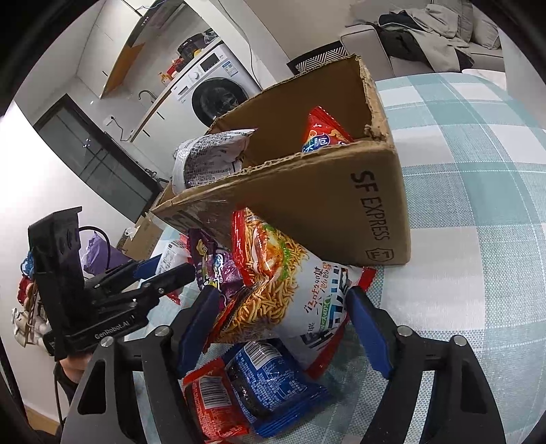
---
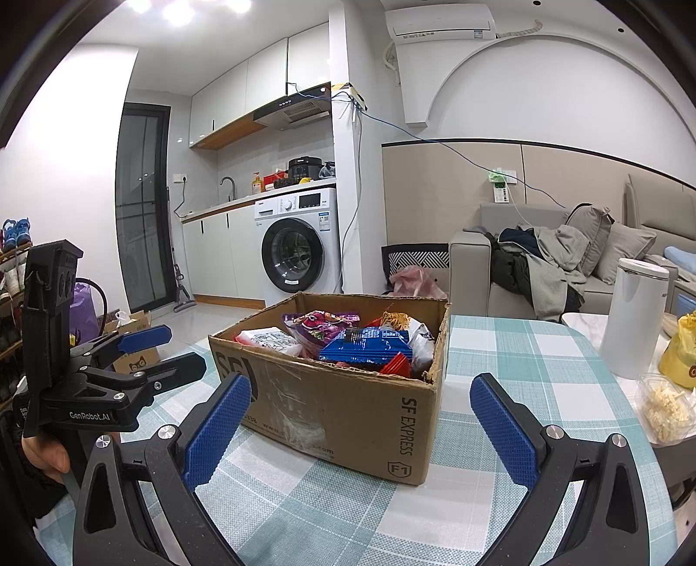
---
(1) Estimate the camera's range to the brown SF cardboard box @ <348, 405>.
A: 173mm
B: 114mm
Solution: A: 173mm
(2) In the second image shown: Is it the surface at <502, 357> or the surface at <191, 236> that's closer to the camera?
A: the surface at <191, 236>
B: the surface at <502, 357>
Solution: B: the surface at <502, 357>
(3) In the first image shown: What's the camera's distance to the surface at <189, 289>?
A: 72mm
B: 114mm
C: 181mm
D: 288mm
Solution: D: 288mm
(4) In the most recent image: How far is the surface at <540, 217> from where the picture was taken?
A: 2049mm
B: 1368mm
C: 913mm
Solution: A: 2049mm
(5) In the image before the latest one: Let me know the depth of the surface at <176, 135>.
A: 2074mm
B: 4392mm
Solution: A: 2074mm
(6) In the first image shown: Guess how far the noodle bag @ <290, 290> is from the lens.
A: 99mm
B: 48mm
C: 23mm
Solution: A: 99mm
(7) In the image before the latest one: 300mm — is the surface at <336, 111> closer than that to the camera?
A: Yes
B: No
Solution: A: Yes
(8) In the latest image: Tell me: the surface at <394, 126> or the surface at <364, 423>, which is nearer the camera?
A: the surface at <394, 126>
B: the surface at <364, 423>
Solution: B: the surface at <364, 423>
